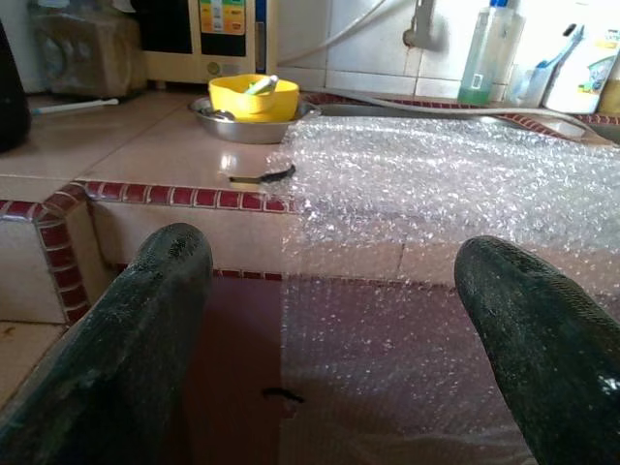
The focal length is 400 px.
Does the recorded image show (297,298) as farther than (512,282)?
Yes

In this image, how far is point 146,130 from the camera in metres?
0.48

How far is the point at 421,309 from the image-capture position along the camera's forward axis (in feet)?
1.21

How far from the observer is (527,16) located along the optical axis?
761 mm

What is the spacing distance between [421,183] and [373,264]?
8.3cm

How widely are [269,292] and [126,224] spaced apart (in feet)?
0.47

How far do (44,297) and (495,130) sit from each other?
0.47 m

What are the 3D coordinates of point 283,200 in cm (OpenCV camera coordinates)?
(-2.4, -2.6, 32.8)

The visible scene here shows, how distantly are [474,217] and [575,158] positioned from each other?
0.484 ft

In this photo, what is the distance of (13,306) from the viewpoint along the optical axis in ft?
1.07

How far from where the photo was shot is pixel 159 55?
62.7 centimetres

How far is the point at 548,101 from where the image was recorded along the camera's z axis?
0.80 meters

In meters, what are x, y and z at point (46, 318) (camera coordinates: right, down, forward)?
(-0.228, 0.075, 0.332)

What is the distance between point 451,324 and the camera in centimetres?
38.1

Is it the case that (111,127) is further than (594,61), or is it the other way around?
(594,61)

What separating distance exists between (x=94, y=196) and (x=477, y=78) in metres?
0.72

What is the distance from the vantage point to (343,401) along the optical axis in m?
0.50

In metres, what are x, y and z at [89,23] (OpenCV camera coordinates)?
(-0.293, -0.273, 0.510)

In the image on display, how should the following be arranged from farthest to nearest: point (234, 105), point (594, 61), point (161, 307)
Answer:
point (594, 61), point (234, 105), point (161, 307)

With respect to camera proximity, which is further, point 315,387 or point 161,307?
point 315,387

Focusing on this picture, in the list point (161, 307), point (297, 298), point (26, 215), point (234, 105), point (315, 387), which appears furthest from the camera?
point (315, 387)

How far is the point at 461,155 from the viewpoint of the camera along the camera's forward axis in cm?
37.6

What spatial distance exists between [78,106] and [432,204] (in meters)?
0.49
